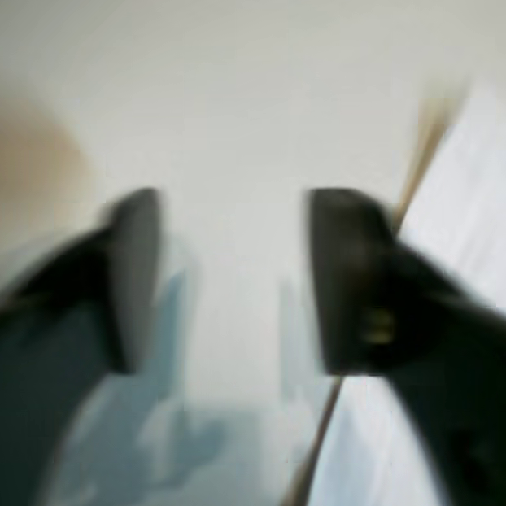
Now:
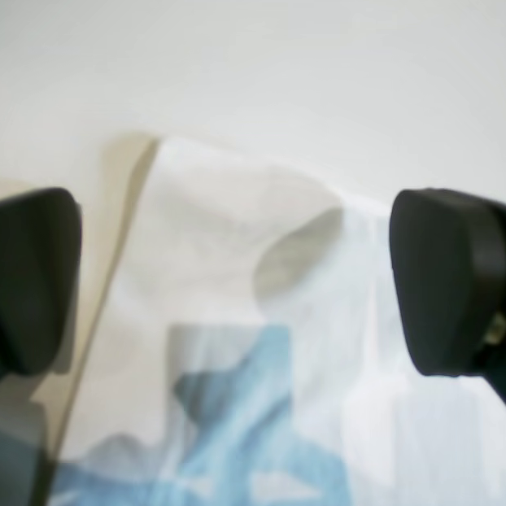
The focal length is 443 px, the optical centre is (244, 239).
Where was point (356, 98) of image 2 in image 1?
out of view
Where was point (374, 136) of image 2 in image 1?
out of view
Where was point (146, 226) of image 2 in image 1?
[453, 159]
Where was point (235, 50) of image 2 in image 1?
out of view
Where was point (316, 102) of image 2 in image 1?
out of view
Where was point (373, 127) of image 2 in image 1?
out of view
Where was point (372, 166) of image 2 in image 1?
out of view
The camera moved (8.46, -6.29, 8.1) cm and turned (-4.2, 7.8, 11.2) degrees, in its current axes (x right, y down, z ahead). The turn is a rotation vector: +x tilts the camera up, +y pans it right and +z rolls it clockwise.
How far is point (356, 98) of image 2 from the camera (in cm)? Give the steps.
In image 1: out of view, so can't triangulate
Depth ≈ 14.5 cm
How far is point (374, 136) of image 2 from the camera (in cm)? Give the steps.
In image 1: out of view, so can't triangulate
Depth ≈ 14.5 cm
